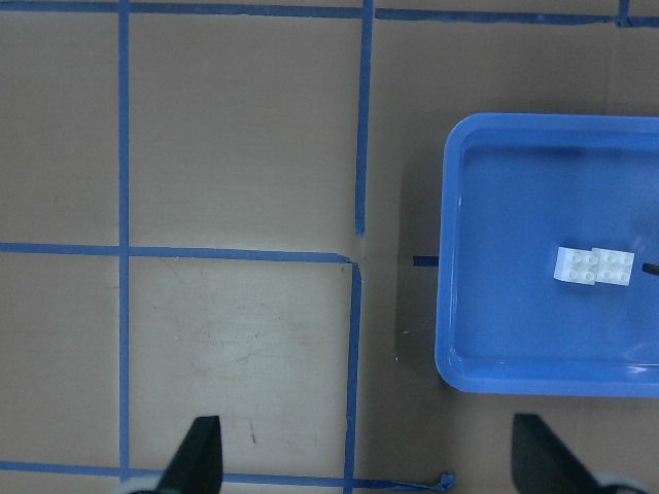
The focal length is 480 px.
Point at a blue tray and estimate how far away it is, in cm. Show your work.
Pixel: (536, 184)
Endpoints: (546, 393), (553, 115)
Apparent span = √((553 − 546)² + (393 − 115)²) = 278 px
Physical span ≈ 26.5 cm
Depth = focal length × physical span ÷ apparent span = 480 × 26.5 ÷ 278 = 45.8 cm
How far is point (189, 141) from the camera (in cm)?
48.3
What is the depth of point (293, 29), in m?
0.471
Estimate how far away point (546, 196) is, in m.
0.477
